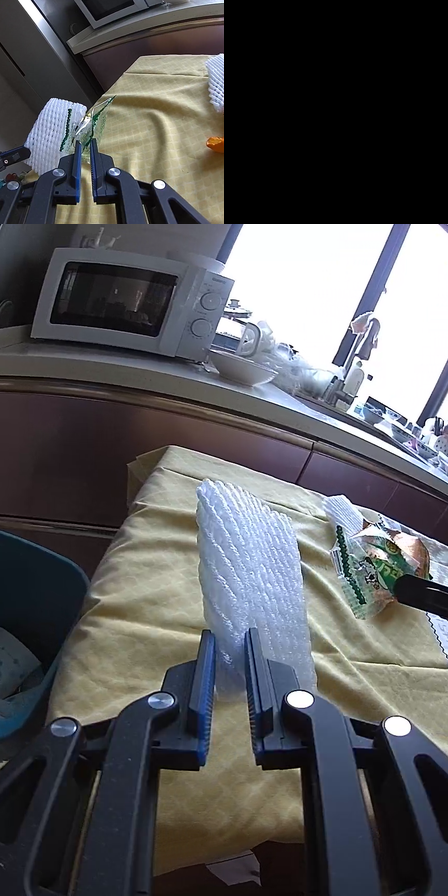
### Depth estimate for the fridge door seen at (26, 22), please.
53.9 centimeters.

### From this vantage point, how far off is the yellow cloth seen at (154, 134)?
20.9 centimeters.

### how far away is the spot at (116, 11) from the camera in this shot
63.7 centimeters.

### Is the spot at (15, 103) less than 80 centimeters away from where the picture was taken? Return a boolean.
False

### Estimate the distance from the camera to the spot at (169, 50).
50.4 centimeters.

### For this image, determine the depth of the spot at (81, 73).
77.6 centimeters.

